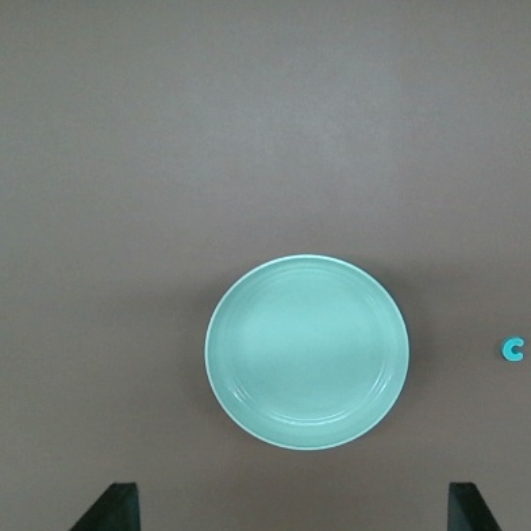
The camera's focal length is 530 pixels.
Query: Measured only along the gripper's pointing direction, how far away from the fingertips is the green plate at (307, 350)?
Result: around 365 mm
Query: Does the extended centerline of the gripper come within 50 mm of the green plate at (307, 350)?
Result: yes
